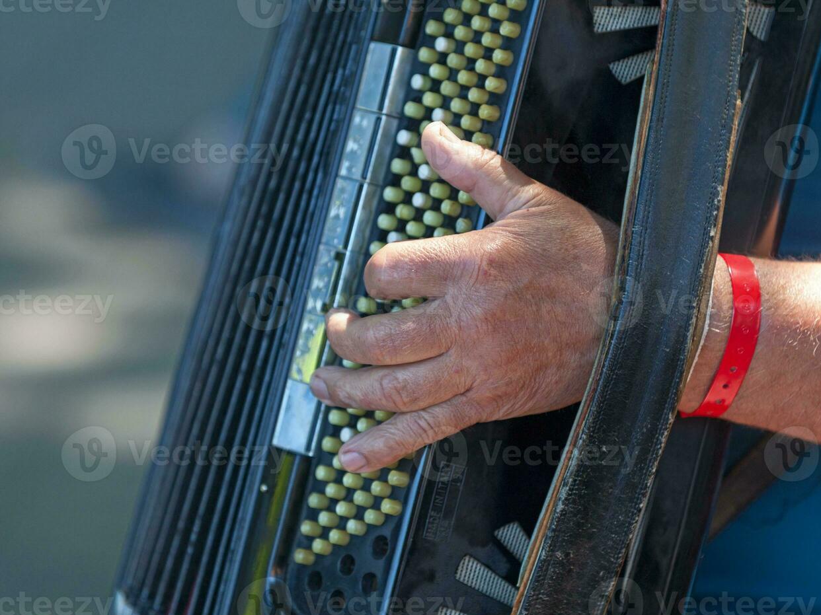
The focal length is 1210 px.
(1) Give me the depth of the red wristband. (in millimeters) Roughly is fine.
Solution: 528 mm
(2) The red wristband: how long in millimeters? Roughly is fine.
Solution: 70 mm
